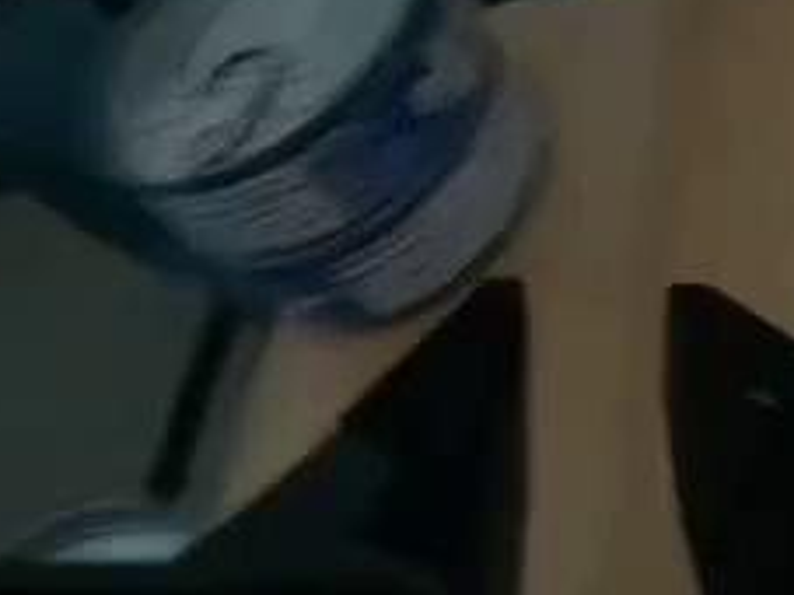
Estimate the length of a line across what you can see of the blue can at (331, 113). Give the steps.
Real size ≈ 7.9 cm
Endpoints: (152, 212), (489, 26)
Size in pixels = √((489 - 152)² + (212 - 26)²) = 385 px
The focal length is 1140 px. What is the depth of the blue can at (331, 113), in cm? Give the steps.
Depth = focal length × real size / size in pixels = 1140 × 7.9 / 385 = 23.4 cm
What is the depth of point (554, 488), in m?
0.210
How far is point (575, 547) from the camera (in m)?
0.200
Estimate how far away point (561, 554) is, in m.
0.201
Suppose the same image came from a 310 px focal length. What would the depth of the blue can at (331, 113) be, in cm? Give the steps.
Depth = focal length × real size / size in pixels = 310 × 7.9 / 385 = 6.4 cm
